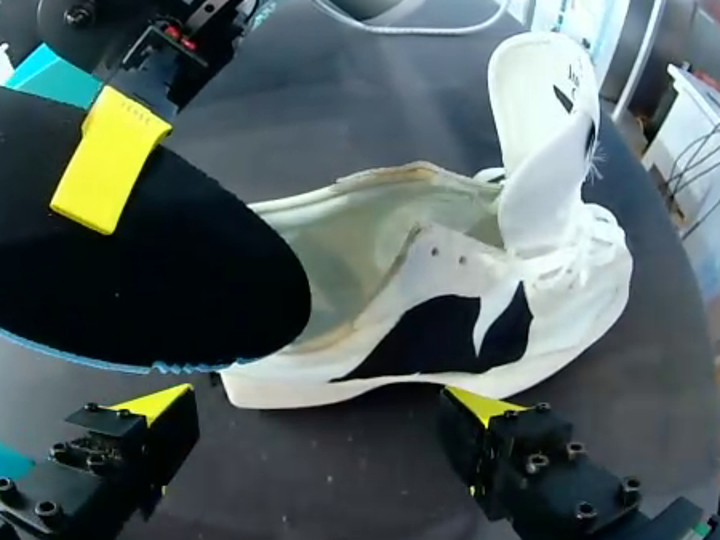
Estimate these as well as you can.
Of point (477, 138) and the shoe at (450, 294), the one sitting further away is point (477, 138).
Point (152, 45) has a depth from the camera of nine centimetres.
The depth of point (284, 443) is eighteen centimetres.
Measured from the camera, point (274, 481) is seventeen centimetres away.
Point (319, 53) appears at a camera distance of thirty-eight centimetres.
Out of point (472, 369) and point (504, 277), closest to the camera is point (504, 277).
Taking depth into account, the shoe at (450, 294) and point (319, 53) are forty centimetres apart.
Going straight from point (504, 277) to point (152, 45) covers seventeen centimetres.
